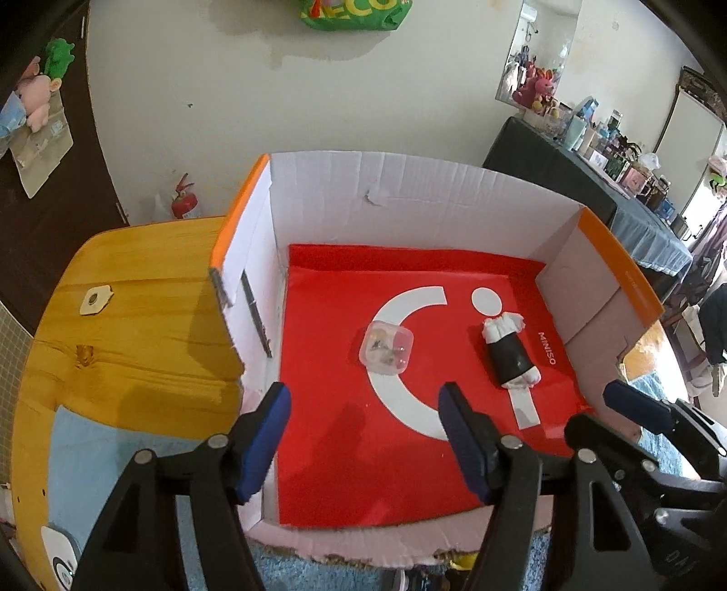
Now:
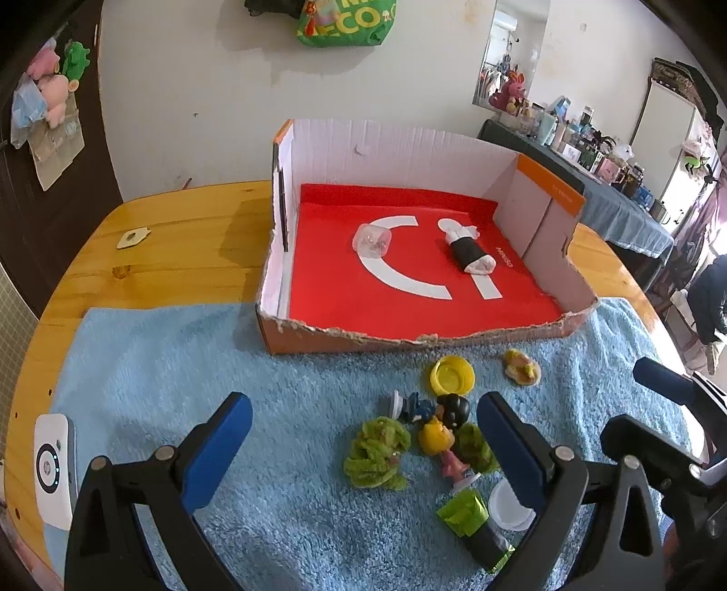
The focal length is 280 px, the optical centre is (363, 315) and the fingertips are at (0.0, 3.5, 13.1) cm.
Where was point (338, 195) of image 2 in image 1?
[339, 258]
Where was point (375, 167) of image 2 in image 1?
[392, 220]
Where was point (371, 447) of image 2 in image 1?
out of view
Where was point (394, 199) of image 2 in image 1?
[417, 263]
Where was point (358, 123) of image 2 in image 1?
[371, 157]
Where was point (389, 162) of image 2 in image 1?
[413, 214]
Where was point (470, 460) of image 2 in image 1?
out of view
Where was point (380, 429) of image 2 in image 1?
out of view
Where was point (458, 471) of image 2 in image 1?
out of view
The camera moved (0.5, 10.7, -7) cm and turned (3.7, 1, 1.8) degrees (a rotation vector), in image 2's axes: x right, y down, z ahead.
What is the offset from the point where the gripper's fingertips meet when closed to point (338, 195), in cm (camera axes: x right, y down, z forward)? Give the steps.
Match in image 1: (339, 258)
Lens distortion: too large to triangulate
Depth by eye ≈ 30.2 cm
Right of the camera ≈ -3.0 cm
Down from the camera ≈ -13.9 cm
From the fingertips = (right, down, depth) - fingertips = (-3.0, -13.9, 30.2) - (0.0, 3.5, 13.1) = (-3.0, -17.4, 17.1) cm
Between the fingers? no
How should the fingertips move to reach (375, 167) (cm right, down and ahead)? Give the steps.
Match in image 1: (392, 220)
Lens distortion: too large to triangulate
Depth by eye ≈ 28.5 cm
Right of the camera ≈ 1.3 cm
Down from the camera ≈ -16.8 cm
From the fingertips = (right, down, depth) - fingertips = (1.3, -16.8, 28.5) - (0.0, 3.5, 13.1) = (1.3, -20.3, 15.4) cm
Between the fingers? no
